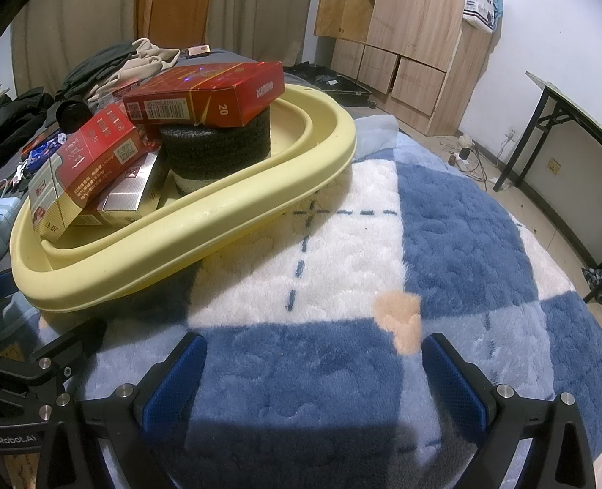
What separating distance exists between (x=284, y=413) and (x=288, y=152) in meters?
0.140

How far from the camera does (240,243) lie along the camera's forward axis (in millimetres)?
140

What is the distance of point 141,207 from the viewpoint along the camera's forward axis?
13.9 centimetres

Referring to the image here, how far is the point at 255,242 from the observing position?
0.140 m

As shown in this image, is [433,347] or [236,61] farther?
[236,61]

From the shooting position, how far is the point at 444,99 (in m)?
1.233

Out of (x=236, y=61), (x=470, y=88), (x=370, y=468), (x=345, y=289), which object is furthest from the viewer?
(x=470, y=88)

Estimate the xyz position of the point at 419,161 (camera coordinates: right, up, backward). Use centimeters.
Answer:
(9.2, 6.6, -18.1)

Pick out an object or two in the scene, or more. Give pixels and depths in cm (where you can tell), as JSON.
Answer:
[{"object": "wooden wardrobe", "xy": [400, 45]}, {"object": "blue-and-white blanket", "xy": [438, 235], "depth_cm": 13.6}, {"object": "black-framed table", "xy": [591, 124]}]

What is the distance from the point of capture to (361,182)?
16.4 cm

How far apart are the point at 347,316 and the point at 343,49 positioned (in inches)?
86.11

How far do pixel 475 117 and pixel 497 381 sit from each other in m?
1.967

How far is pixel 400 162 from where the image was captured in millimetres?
176

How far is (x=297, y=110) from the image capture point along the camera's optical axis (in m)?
0.192

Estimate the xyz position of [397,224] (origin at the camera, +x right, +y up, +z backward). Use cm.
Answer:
(5.6, 1.2, -14.3)

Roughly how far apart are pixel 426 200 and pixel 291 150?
0.092 metres

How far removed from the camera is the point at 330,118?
173 millimetres

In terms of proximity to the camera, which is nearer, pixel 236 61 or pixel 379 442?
pixel 379 442
